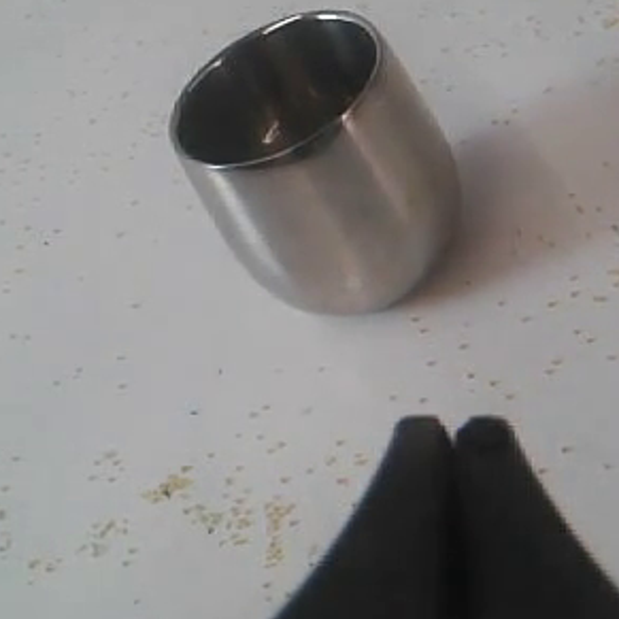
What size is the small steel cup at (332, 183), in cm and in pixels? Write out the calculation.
Physical size: about 9.3 cm
Edges: (244, 36), (401, 297)
Apparent size = sqrt((401 - 244)^2 + (297 - 36)^2) = 305 px
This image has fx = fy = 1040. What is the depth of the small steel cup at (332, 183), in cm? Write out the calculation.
Depth = focal length * physical size / apparent size = 1040 * 9.3 / 305 = 31.7 cm
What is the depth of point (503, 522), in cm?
9.1
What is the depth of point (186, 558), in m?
0.289
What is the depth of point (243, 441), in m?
0.311
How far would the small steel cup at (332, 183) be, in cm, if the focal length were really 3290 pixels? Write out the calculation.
Depth = focal length * physical size / apparent size = 3290 * 9.3 / 305 = 100.3 cm
